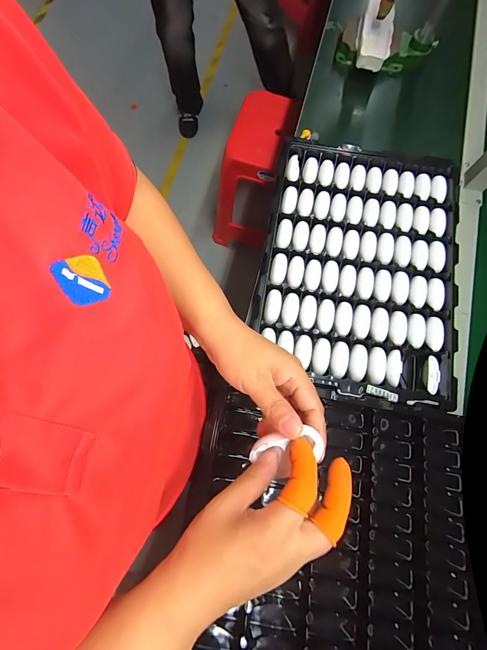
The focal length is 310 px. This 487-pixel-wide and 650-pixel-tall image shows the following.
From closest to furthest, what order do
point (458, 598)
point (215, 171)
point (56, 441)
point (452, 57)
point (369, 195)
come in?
1. point (56, 441)
2. point (458, 598)
3. point (369, 195)
4. point (452, 57)
5. point (215, 171)

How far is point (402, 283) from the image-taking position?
1.789ft

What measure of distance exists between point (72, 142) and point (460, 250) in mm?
612

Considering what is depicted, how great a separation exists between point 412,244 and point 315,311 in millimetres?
219

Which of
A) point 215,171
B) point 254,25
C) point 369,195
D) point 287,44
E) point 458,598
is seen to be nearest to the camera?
point 458,598

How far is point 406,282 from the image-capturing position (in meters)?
0.546

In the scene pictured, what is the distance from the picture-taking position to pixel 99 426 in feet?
0.531

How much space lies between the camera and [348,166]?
23.60 inches

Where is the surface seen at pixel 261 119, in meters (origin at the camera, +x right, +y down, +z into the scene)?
(0.060, -0.678, 1.021)

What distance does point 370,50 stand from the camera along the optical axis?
0.644 m

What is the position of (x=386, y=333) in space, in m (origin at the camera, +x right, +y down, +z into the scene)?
(0.241, 0.014, 0.522)

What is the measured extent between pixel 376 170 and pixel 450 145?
39.9cm

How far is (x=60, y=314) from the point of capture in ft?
0.485

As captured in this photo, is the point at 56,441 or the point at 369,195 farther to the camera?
the point at 369,195

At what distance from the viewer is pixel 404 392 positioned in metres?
0.491

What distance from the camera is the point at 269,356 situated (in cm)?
27.5

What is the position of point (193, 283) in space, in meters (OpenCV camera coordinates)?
(-0.047, -0.039, 0.292)

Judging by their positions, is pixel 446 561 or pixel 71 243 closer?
pixel 71 243

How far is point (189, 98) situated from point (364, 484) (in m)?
1.741

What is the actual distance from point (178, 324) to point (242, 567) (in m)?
0.164

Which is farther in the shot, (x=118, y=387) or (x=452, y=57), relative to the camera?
(x=452, y=57)

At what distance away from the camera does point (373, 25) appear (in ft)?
2.140

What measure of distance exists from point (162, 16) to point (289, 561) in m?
1.725
